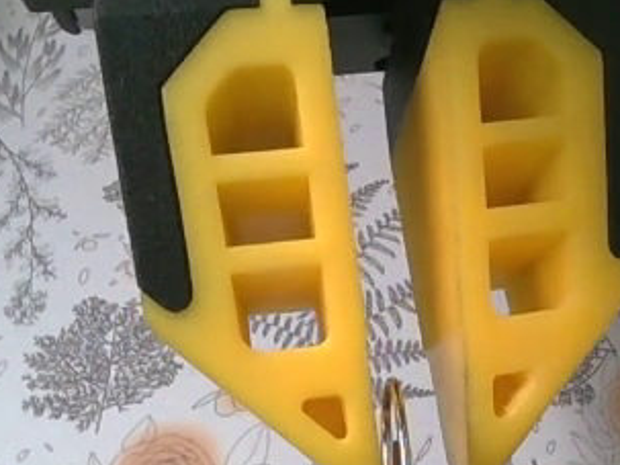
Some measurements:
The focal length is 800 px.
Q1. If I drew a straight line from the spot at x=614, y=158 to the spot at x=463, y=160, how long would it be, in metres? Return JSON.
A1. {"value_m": 0.020}

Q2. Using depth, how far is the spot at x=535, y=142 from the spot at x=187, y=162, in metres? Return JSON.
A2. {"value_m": 0.042}

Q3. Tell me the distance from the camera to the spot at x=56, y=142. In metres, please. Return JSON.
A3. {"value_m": 0.410}

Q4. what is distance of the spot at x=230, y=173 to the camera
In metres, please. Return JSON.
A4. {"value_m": 0.095}

